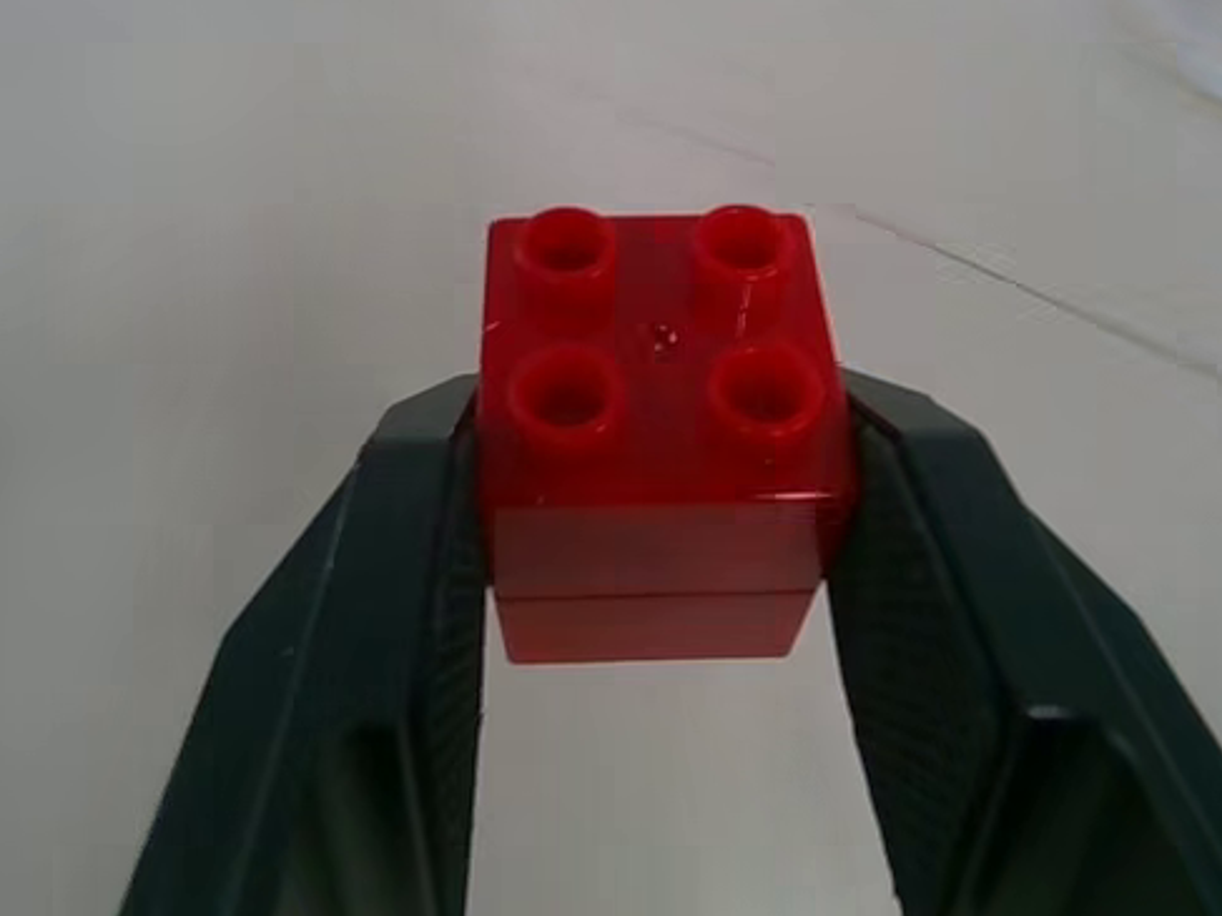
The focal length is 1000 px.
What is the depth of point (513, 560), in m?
0.086
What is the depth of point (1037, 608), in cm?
6.2
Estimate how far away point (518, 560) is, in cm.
8.6
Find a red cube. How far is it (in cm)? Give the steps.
Pixel: (663, 430)
Edges: (479, 438), (850, 428)
Span in pixels = √((850 - 479)² + (438 - 428)²) = 371 px
True span ≈ 3.0 cm
Depth = focal length · true span / span in pixels = 1000 · 3.0 / 371 = 8.1 cm
